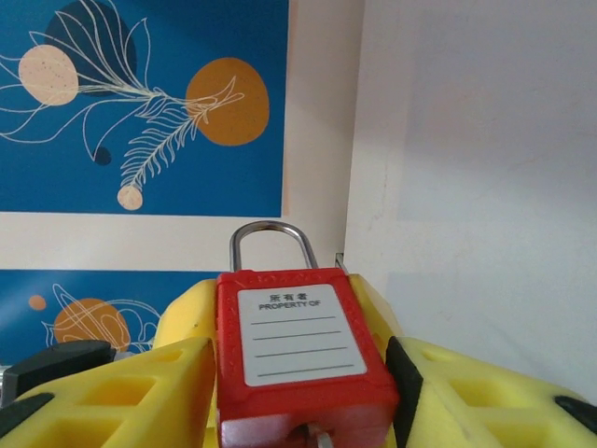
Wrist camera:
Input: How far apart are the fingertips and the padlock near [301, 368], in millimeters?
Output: approximately 13 millimeters
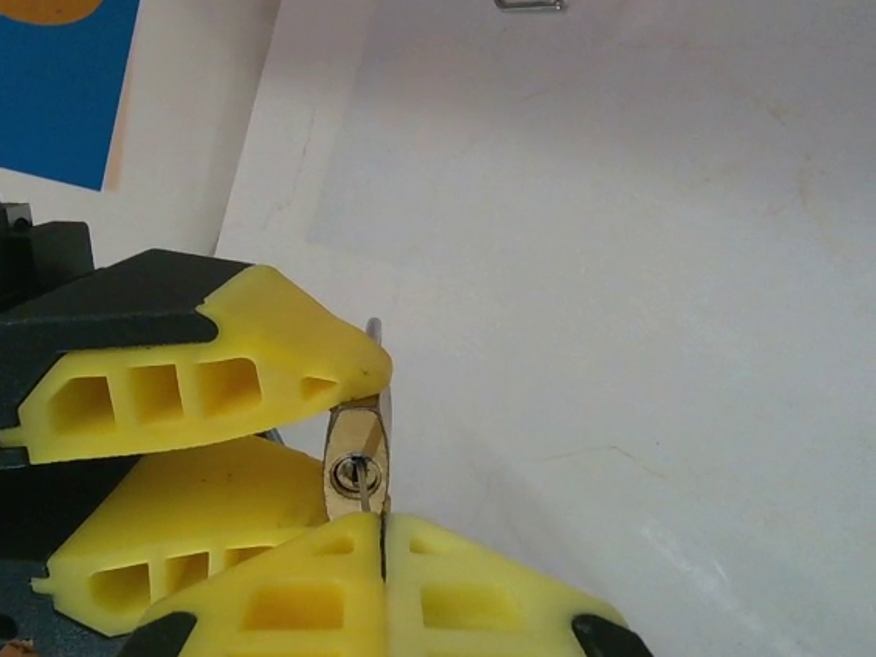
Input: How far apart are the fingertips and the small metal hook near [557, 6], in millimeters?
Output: approximately 241 millimeters
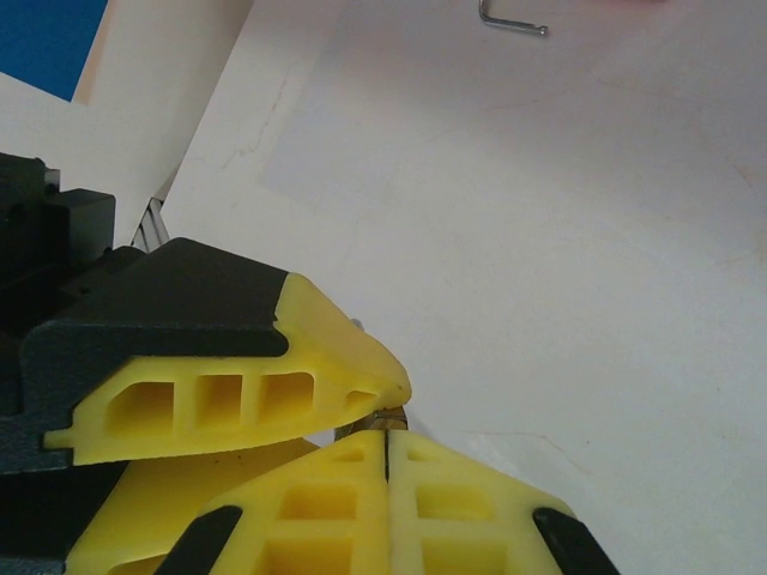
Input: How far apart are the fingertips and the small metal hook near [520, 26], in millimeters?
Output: approximately 219 millimeters
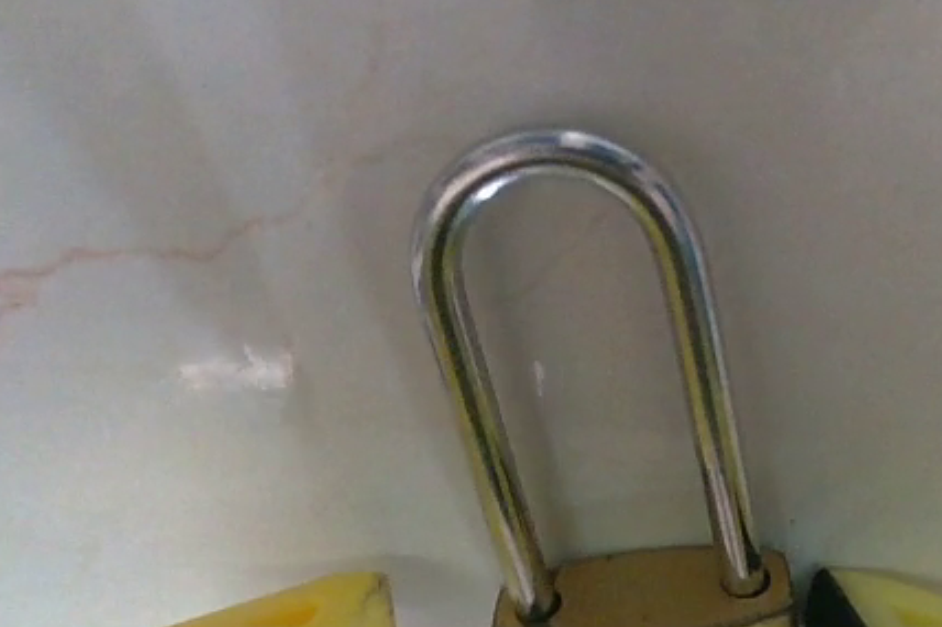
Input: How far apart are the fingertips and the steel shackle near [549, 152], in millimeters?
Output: approximately 52 millimeters
